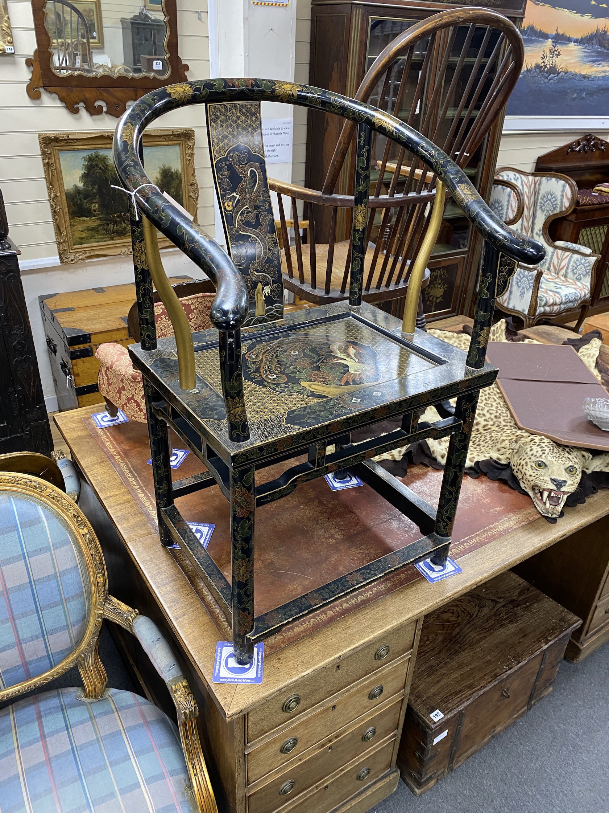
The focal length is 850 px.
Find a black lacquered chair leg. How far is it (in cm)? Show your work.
Position in the image: (242, 561)
Opposite edges: (242, 470), (242, 663)
Size in pixels = 663 - 470 = 193 px
Real size ≈ 32.7 cm
Distance = focal length × real size / size in pixels = 850 × 32.7 / 193 = 144.0 cm
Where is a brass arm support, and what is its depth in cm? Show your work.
Position in the image: (170, 308)
Opposite edges: (144, 217), (193, 388)
Size in pixels = √((193 - 144)² + (388 - 217)²) = 178 px
Real size ≈ 29.7 cm
Distance = focal length × real size / size in pixels = 850 × 29.7 / 178 = 141.8 cm
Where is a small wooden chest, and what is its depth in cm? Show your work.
Position in the image: (478, 674)
Opposite edges: (404, 780), (538, 591)
Size in pixels = √((538 - 404)² + (780 - 591)²) = 232 px
Real size ≈ 60.2 cm
Distance = focal length × real size / size in pixels = 850 × 60.2 / 232 = 220.6 cm
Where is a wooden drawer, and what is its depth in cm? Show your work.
Position in the image: (328, 681)
Opposite edges: (248, 728), (416, 628)
Size in pixels = √((416 - 248)² + (728 - 628)²) = 196 px
Real size ≈ 39.3 cm
Distance = focal length × real size / size in pixels = 850 × 39.3 / 196 = 170.4 cm
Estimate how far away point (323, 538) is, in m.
1.937
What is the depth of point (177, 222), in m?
1.289
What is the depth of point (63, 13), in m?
3.065
